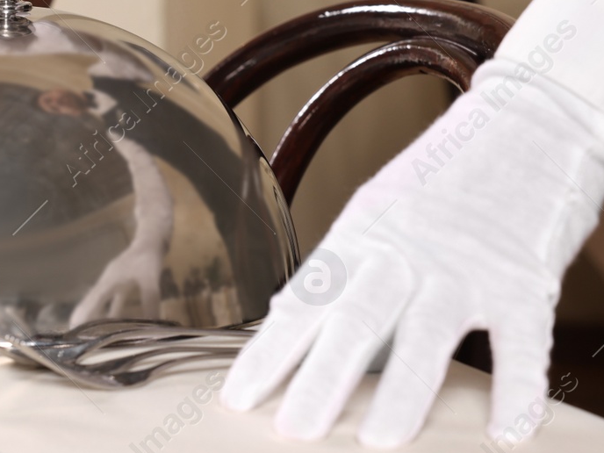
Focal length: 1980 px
Would you mind estimating how wide the white glove at 444,265 is (cm)?
12.0
the depth at the silver serving dome at 17,188 (cm)?
94.6
